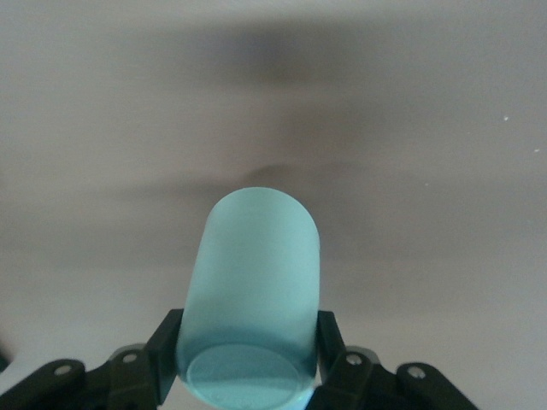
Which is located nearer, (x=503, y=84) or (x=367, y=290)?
(x=503, y=84)

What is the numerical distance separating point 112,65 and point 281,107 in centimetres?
10.2

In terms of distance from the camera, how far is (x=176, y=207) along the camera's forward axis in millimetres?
243

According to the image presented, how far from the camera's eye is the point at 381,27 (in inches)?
6.91

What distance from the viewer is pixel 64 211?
0.250 m

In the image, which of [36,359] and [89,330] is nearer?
[89,330]

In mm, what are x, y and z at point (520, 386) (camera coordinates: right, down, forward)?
(251, 184, 336)

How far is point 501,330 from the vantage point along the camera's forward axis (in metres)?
0.294

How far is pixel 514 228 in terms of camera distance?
0.237 metres

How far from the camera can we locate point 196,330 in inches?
4.70

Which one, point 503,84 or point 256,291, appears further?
point 503,84

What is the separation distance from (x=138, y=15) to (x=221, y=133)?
3.05 inches

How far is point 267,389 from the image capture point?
0.124 metres

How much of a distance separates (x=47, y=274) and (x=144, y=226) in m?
0.114

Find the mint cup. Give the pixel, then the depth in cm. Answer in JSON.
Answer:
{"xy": [249, 290], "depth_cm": 12.4}

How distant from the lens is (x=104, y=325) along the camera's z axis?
1.050ft

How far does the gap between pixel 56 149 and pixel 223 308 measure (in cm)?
18.2

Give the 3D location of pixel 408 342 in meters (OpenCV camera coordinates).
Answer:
(0.125, 0.129, 0.309)
